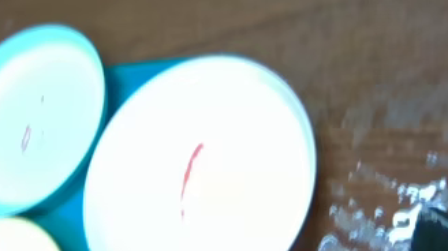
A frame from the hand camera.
Query: In this image, is the white plate seen at (x=201, y=180) less than 0.6 m from the tips of the fingers?
Result: Yes
